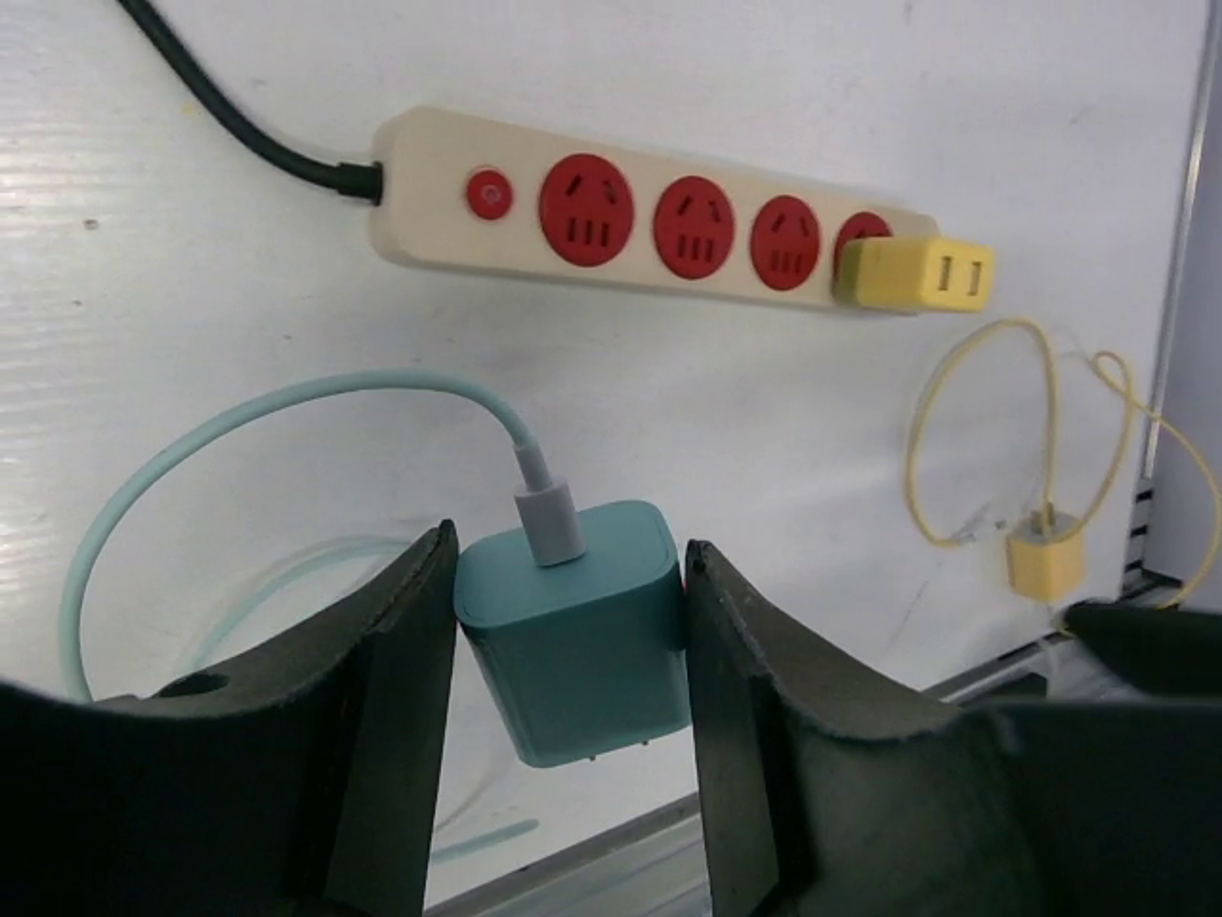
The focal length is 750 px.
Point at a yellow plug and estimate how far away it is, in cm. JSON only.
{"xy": [905, 276], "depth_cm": 28.1}
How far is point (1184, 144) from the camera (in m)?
0.473
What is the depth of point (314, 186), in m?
0.238
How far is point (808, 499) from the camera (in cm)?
37.6
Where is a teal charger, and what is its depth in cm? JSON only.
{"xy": [579, 639], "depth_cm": 13.6}
